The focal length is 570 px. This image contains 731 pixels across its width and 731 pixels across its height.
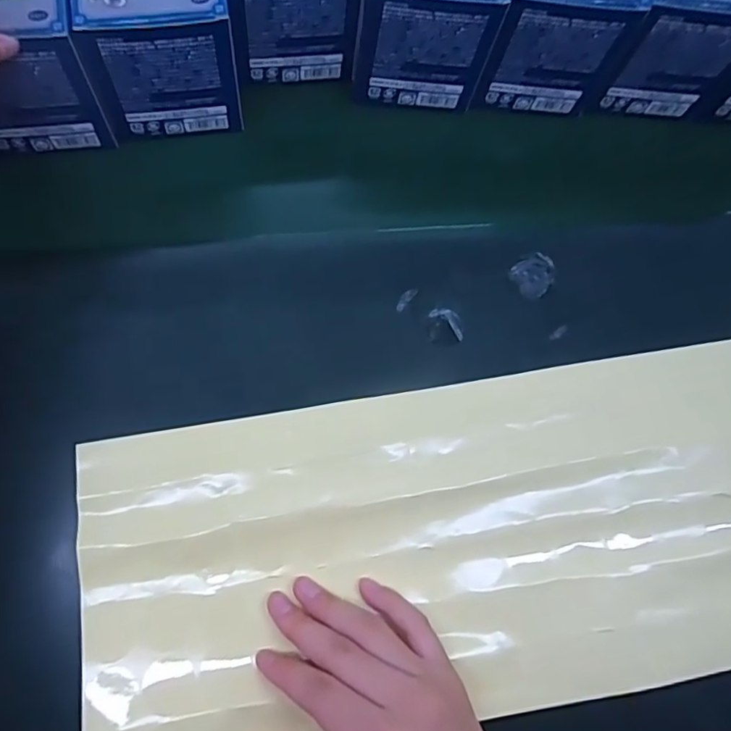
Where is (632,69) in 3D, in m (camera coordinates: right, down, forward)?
(0.174, -0.194, 0.371)

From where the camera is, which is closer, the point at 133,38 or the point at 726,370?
the point at 133,38

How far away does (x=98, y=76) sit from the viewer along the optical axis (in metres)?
0.304

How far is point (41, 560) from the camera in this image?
1.111ft

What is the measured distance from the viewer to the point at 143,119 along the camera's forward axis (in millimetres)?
342

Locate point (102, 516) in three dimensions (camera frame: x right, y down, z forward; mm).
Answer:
(-137, 78, 295)

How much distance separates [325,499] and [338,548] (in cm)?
2.5

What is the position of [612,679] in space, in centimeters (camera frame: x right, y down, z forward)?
(12.0, 15.3, 30.0)

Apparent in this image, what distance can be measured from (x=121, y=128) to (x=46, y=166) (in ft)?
0.200

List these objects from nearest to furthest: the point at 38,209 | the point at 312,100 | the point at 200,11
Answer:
the point at 200,11 → the point at 38,209 → the point at 312,100

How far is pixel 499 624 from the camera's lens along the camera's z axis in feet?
1.004

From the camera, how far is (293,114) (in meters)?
0.411

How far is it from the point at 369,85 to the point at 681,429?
32.8cm

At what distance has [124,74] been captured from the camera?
0.306 m

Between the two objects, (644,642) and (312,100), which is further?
(312,100)

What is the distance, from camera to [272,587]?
29.7 centimetres

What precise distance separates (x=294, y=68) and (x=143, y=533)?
0.307 m

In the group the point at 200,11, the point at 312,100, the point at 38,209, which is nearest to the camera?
the point at 200,11

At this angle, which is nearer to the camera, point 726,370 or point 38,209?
point 38,209

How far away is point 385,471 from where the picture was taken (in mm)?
320

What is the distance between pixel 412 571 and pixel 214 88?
0.983ft

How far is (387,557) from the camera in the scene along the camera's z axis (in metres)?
0.309

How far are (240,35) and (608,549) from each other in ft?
1.208
